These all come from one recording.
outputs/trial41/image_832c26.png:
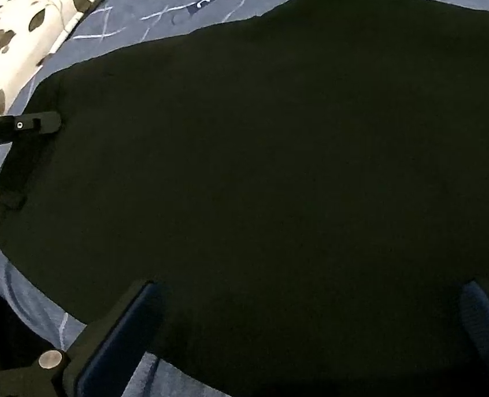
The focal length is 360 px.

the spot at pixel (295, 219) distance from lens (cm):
13.3
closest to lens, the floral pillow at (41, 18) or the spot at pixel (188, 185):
spot at pixel (188, 185)
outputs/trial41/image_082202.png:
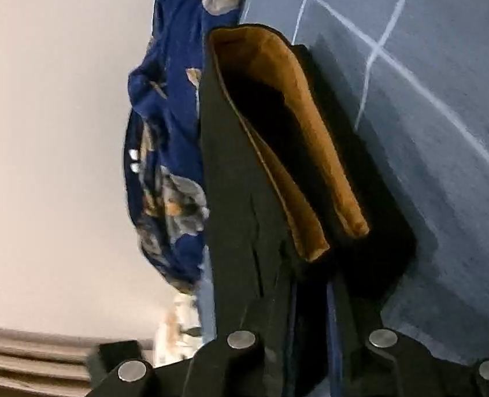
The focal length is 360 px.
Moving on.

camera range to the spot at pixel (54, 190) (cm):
89.5
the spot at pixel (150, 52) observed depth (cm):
59.2
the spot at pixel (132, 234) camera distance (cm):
102.5
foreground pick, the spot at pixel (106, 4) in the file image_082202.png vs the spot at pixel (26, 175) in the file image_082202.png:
spot at pixel (106, 4) in the file image_082202.png
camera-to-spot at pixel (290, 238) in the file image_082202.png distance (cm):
11.1
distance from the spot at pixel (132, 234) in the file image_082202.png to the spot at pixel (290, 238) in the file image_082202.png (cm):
98.3
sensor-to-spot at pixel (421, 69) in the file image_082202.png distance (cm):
10.5
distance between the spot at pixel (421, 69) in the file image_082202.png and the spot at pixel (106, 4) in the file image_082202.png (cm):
70.6
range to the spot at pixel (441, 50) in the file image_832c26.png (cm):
14.2
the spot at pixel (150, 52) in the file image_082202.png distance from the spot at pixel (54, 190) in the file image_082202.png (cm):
52.7
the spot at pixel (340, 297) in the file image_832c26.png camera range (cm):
11.2
